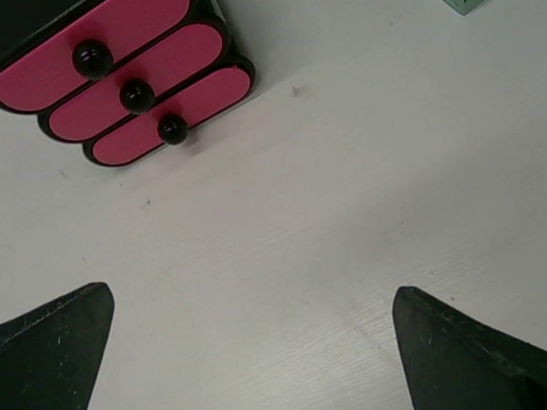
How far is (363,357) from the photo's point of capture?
1.239ft

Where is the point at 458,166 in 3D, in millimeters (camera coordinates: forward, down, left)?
(404, -32, -154)

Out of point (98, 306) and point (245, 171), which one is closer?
point (98, 306)

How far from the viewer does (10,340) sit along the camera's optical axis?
93 millimetres

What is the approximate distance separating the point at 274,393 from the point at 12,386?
1.083 ft

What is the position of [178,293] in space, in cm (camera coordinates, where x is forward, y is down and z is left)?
(45.7, 8.6, 9.2)

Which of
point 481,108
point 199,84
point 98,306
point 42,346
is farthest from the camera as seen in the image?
point 199,84

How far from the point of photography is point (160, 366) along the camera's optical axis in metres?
0.438

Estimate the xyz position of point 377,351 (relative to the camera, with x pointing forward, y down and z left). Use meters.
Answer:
(0.376, 0.117, -0.083)

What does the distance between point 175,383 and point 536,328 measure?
302 mm

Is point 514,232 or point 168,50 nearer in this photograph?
point 514,232

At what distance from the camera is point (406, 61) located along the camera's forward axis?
0.454 meters

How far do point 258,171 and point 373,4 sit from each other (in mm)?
202

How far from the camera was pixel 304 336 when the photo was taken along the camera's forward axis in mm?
400

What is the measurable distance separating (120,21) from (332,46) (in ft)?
0.692

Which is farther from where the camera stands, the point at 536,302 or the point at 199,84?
the point at 199,84

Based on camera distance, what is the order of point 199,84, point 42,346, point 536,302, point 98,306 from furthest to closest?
point 199,84
point 536,302
point 98,306
point 42,346

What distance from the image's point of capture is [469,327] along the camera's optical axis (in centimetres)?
10.3

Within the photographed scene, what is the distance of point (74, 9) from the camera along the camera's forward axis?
35.7cm

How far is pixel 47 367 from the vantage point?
105 millimetres

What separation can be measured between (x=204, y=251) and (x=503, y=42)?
12.90 inches

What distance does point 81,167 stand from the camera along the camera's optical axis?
0.557 m
